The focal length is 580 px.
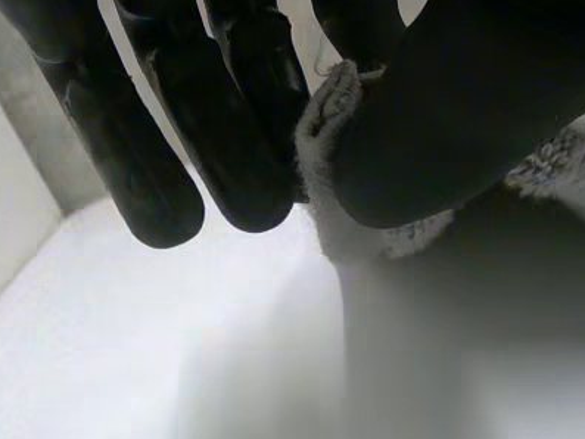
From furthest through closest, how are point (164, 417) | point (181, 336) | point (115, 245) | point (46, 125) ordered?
point (46, 125), point (115, 245), point (181, 336), point (164, 417)

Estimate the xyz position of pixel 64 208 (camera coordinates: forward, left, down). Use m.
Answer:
(0.688, 0.266, -0.013)

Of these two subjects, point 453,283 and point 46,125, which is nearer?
point 453,283

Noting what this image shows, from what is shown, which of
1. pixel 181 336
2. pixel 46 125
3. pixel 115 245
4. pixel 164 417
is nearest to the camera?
pixel 164 417

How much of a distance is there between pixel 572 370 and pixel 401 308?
8.4cm

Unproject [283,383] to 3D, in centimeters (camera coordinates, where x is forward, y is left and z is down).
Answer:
(24.5, 0.4, 7.0)

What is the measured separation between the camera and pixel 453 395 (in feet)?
0.66

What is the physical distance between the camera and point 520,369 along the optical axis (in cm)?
19.8

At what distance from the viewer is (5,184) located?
0.59m

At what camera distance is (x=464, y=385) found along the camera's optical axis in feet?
0.66

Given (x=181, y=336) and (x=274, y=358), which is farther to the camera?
(x=181, y=336)

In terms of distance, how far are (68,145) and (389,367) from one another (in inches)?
21.67

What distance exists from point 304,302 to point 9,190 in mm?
416

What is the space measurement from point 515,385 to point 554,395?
1.4 cm

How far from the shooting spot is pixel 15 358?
1.235 ft

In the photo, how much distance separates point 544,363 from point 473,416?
0.03 m

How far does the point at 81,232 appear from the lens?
1.933ft

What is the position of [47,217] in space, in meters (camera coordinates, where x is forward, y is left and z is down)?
(0.640, 0.265, -0.002)

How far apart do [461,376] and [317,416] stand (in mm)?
56

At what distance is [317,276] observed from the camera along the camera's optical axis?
0.32m

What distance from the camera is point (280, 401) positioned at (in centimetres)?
23.5

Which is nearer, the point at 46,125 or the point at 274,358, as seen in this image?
the point at 274,358

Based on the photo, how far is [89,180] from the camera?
685 millimetres
